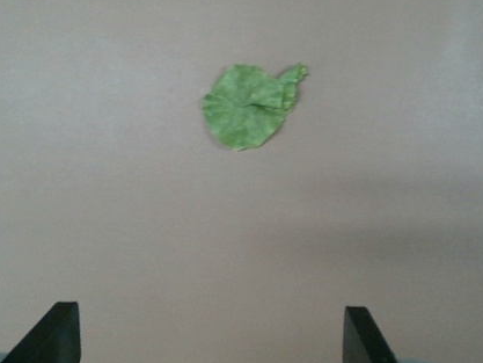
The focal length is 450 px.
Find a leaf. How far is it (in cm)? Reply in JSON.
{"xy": [249, 103], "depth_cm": 59.8}
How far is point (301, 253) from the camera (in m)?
0.615
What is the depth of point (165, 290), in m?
0.618
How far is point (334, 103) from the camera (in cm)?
60.5
